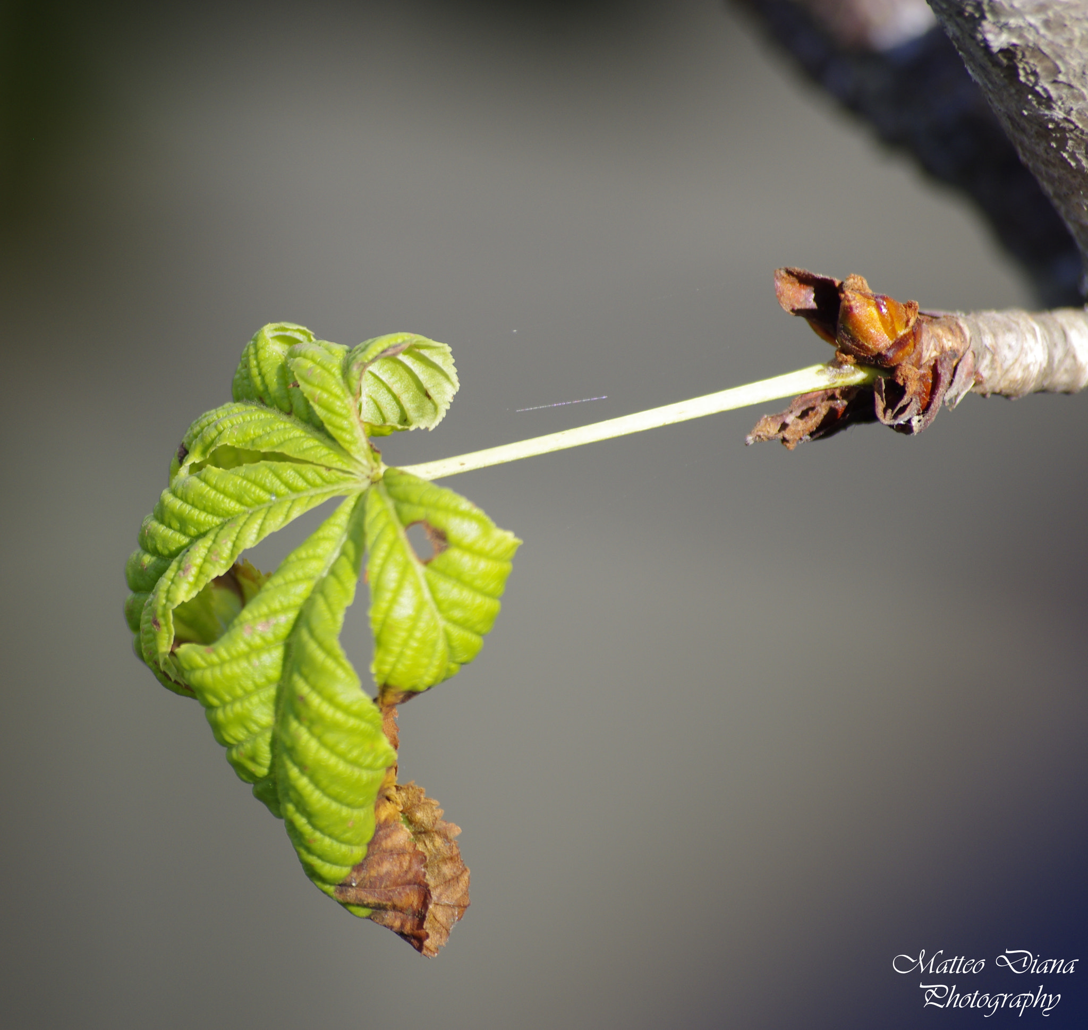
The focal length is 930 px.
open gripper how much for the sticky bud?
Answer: 1.3 centimetres
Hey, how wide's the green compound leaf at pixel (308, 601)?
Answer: 5.7 centimetres
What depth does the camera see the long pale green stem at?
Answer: 13.9 centimetres
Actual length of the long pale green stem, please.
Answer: 7.3 centimetres
